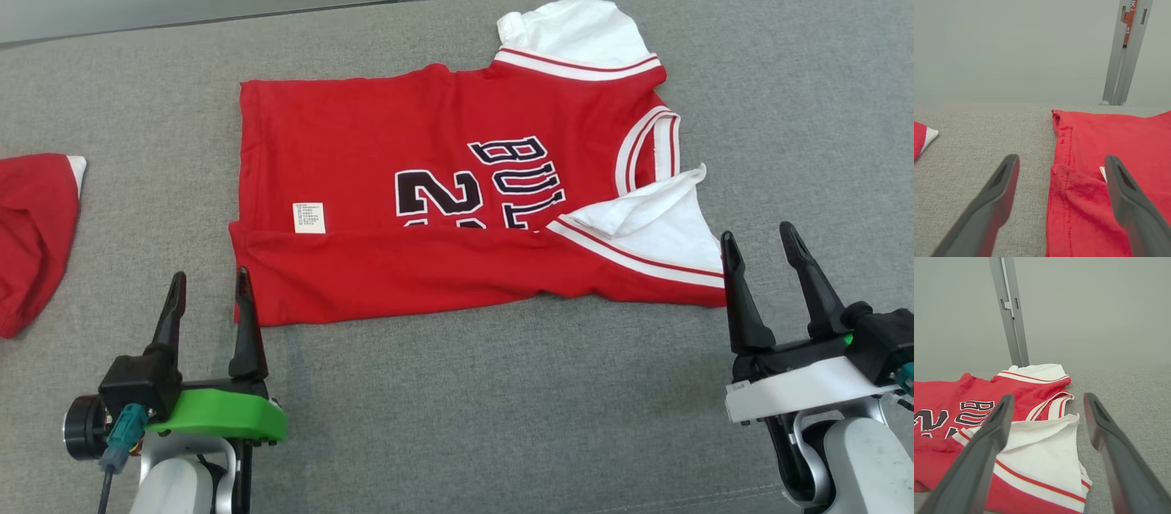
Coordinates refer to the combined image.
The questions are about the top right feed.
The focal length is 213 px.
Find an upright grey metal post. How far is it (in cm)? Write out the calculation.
Location: (1125, 53)
Endpoints: (1111, 48), (1138, 54)
Size in the image = sqrt((1138 - 1111)^2 + (54 - 48)^2) = 28 px
Real size: about 7.6 cm
Distance from the camera = focal length * real size / size in the image = 213 * 7.6 / 28 = 57.8 cm
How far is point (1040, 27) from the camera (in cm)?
55.7
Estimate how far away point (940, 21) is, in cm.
54.5
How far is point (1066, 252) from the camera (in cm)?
14.7
